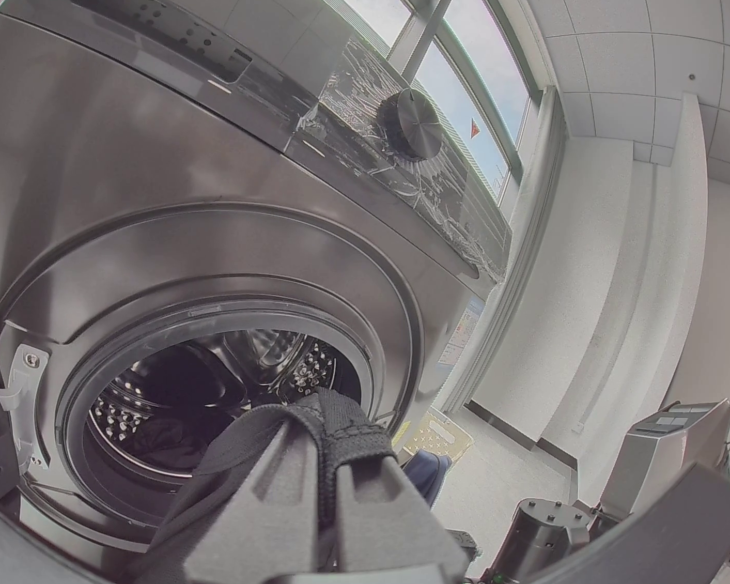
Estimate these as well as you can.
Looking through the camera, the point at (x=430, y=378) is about 15 in away.
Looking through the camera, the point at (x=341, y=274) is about 9 in away.
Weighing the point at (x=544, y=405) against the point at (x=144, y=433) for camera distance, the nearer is the point at (x=144, y=433).
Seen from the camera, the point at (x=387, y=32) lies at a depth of 37 in.
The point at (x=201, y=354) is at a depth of 18 in.
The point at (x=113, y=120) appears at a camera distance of 3 in.
